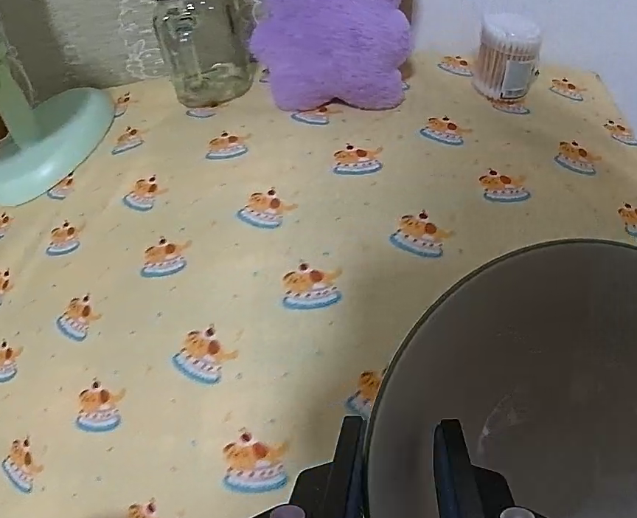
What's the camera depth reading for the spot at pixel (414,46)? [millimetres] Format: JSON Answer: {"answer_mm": 448}
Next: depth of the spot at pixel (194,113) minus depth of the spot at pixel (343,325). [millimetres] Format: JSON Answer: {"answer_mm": 150}
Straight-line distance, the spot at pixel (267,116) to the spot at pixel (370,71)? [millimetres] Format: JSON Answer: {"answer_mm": 103}
